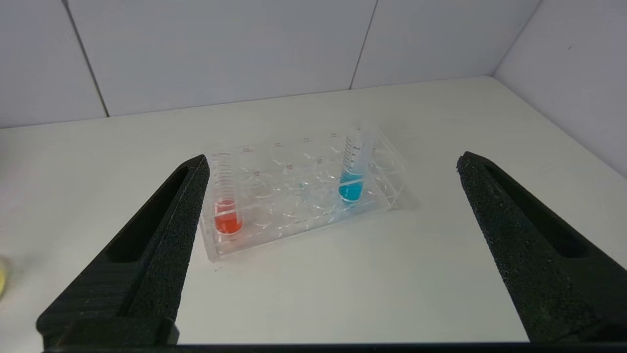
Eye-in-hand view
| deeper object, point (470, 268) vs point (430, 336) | point (470, 268) |
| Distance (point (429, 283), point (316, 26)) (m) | 0.383 |
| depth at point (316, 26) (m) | 0.467 |
